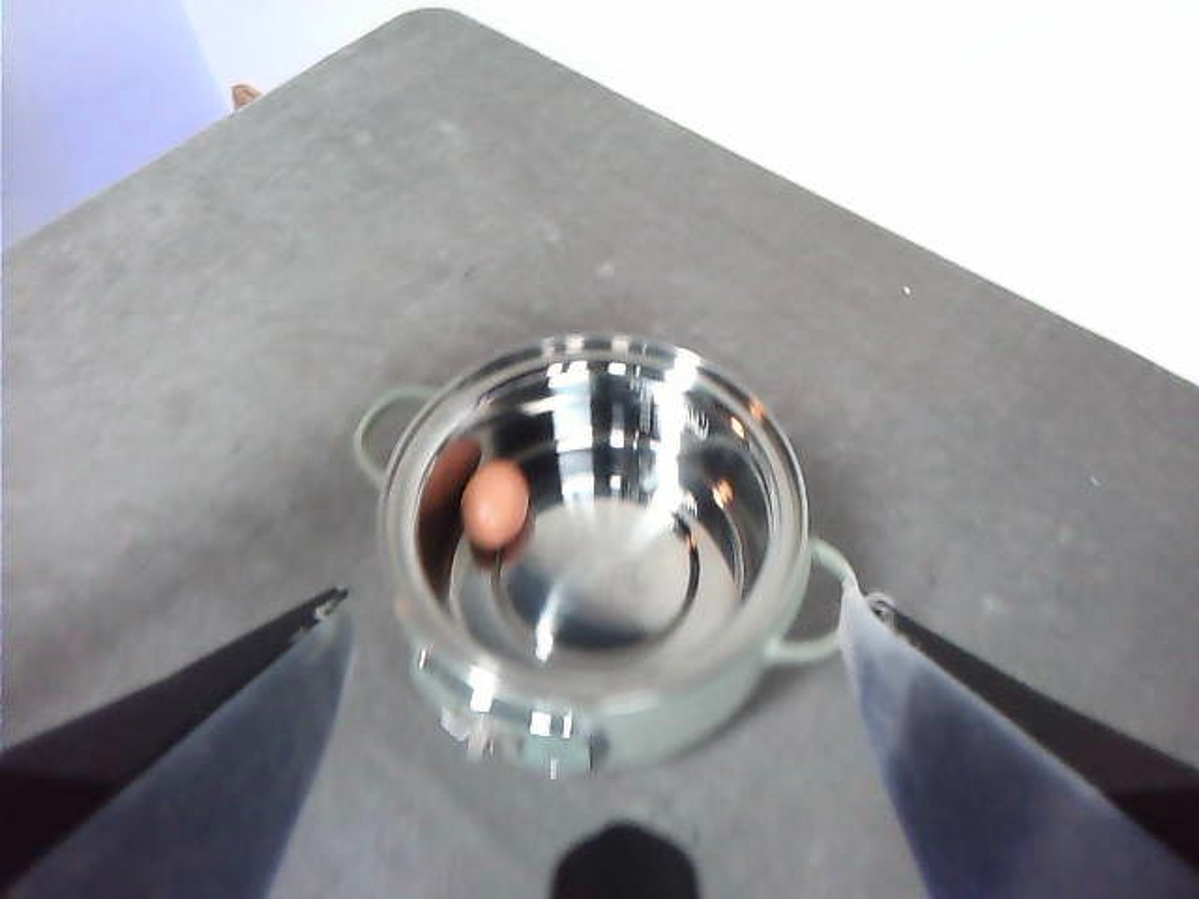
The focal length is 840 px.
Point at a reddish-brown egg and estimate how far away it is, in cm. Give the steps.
Location: (497, 502)
Opposite edges: (495, 459), (495, 555)
Size in the image = 555 - 459 = 96 px
True size ~ 6.2 cm
Distance from the camera = focal length * true size / size in the image = 840 * 6.2 / 96 = 54.2 cm
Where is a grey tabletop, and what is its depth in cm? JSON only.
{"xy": [227, 319], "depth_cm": 70.2}
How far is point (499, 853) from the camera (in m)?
0.49
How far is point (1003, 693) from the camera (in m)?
0.10
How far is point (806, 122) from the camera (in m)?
0.74
